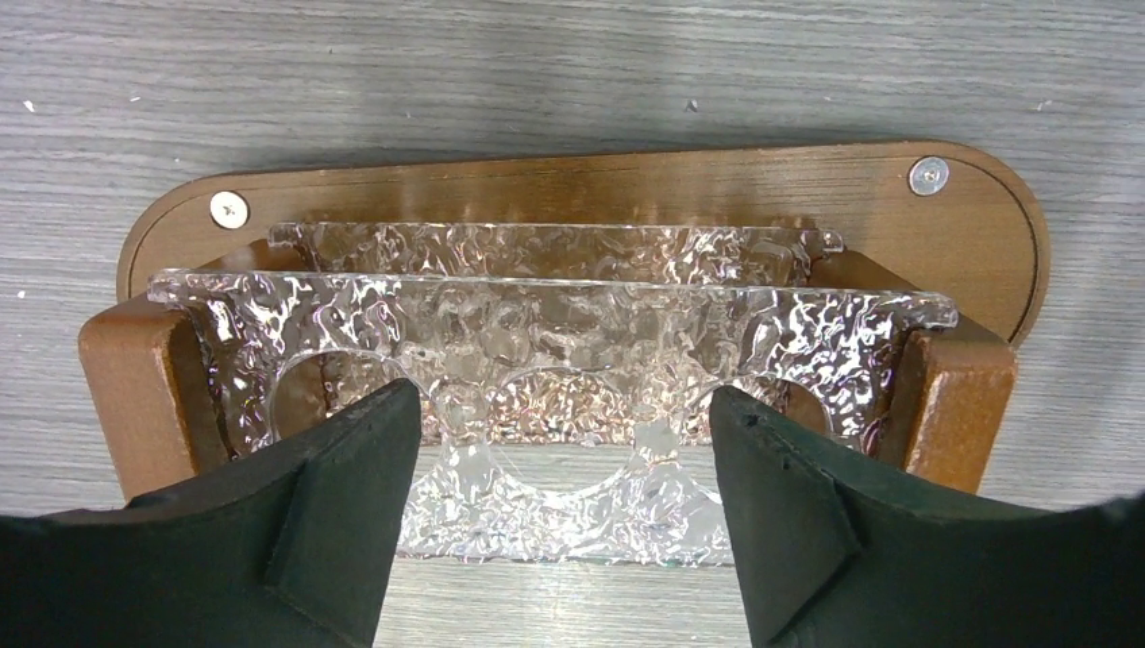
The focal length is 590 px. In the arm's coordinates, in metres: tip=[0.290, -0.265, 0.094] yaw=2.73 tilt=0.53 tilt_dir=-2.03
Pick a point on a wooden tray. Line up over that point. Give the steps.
Wooden tray: at (606, 181)
Where the gripper would land: (562, 397)
Error right in the picture: about 0.015 m
Error up in the picture: about 0.049 m
Picture right, in the arm's axes = (cos(yaw), sin(yaw)) = (cos(2.73), sin(2.73)) = (-0.916, 0.400)
Picture up, in the arm's axes = (-sin(yaw), cos(yaw)) = (-0.400, -0.916)
Move = error right * picture right + error up * picture up = 0.015 * (-0.916, 0.400) + 0.049 * (-0.400, -0.916) = (-0.033, -0.039) m
Target = tip + move = (0.290, -0.265) + (-0.033, -0.039) = (0.257, -0.304) m
Length of the move = sqrt((-0.033)^2 + (-0.039)^2) = 0.051 m
Lined up before the move (within 0.02 m)? 0.051 >= 0.02, so no
